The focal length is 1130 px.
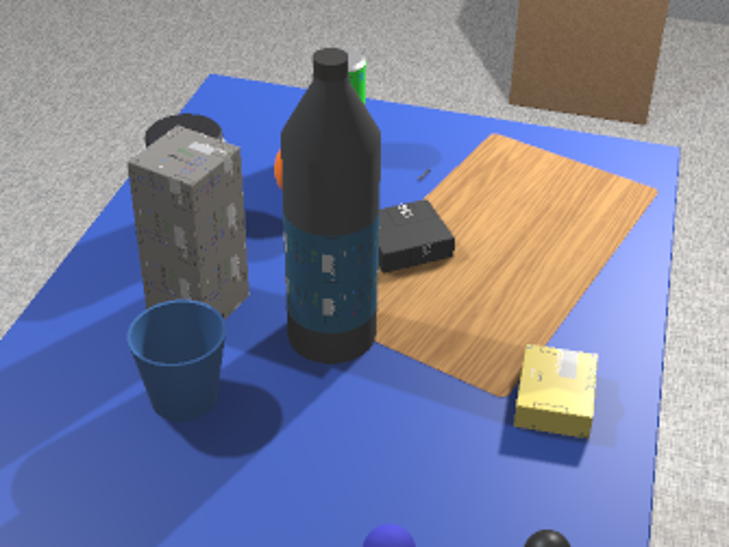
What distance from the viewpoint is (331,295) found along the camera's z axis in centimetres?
104.5

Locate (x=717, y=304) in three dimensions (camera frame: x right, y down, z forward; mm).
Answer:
(789, 69, 2504)

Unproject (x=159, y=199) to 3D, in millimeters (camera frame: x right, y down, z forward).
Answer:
(-187, -68, 1044)

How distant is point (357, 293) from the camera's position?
105.4cm

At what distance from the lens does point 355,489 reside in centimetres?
98.6

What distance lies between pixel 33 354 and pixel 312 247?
303mm

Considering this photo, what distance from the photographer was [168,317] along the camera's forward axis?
1051 mm

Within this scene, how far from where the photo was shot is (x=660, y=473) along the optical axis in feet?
6.999

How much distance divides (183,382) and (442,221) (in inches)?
14.42

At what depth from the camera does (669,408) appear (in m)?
2.261

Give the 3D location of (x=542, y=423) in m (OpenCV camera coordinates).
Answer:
(0.162, 0.135, 1.029)

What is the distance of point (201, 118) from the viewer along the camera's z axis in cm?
120.7

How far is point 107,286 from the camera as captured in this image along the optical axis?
3.892ft

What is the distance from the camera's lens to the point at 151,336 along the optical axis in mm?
1048
